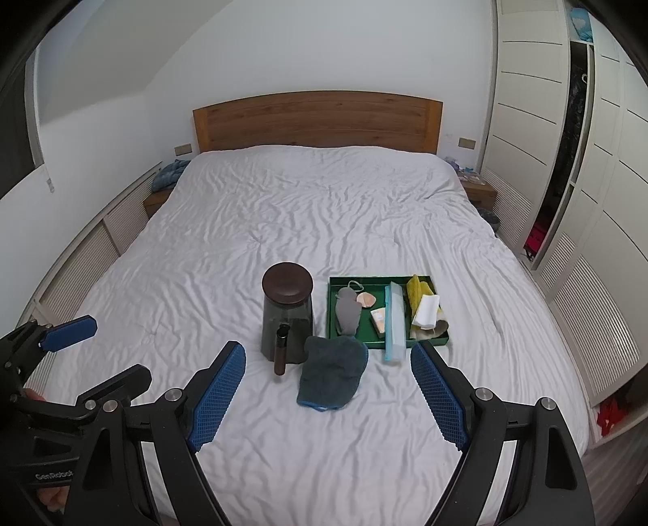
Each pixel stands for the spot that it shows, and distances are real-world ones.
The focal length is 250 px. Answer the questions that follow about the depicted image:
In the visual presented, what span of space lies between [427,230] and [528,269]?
4.272 feet

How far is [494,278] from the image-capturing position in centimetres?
73.8

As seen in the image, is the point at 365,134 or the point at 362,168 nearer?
the point at 362,168

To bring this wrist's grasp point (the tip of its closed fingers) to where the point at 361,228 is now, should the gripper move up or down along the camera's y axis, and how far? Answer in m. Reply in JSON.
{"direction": "up", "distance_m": 0.213}

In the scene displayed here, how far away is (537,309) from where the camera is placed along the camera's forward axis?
0.628 m

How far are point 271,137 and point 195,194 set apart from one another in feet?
2.439

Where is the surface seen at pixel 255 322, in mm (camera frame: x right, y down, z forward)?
(-192, 122, 639)

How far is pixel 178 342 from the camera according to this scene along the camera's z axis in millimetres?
578

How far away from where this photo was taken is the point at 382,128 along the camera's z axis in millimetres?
1584

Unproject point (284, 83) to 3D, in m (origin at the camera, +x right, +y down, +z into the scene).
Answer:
(-0.307, -1.324, 1.373)

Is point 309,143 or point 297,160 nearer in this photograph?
point 297,160

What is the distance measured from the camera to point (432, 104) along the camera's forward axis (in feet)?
4.642

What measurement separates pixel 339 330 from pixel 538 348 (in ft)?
1.959

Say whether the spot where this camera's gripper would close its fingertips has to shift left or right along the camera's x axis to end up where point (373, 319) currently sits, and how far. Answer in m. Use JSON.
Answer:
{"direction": "right", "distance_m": 0.110}

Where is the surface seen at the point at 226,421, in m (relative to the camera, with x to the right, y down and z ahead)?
(-0.226, 0.321, 0.461)

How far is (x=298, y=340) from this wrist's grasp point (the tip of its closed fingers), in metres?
0.426

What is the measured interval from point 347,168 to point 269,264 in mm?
822

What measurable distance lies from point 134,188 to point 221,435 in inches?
72.18

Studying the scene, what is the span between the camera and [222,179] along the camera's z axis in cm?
129.1

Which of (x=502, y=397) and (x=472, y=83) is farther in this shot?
(x=472, y=83)

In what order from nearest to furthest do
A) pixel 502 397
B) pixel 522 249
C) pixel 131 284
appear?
pixel 502 397 < pixel 131 284 < pixel 522 249

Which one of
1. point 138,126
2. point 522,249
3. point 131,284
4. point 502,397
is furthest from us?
point 522,249

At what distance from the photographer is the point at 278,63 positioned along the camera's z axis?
1.257 metres

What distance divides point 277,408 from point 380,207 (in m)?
0.887

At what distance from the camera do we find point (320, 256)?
82.8cm

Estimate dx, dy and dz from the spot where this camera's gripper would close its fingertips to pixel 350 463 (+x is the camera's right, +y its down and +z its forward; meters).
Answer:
(0.039, 0.324, 0.262)

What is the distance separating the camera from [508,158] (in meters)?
1.423
